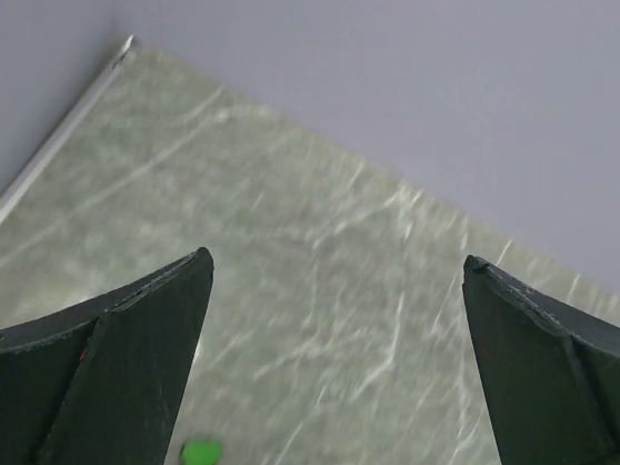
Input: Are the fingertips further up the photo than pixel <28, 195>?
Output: no
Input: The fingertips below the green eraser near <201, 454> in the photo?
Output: no
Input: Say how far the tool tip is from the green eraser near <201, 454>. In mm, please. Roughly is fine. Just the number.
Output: 398
